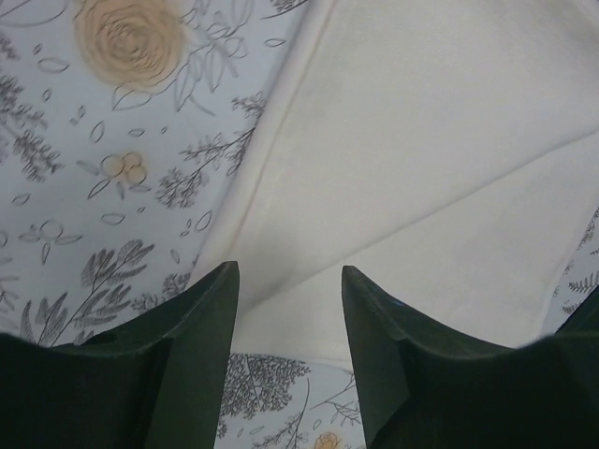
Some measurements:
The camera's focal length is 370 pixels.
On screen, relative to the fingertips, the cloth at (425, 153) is higher.
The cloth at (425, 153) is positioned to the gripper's right.
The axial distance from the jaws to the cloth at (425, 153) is 8.1 centimeters.
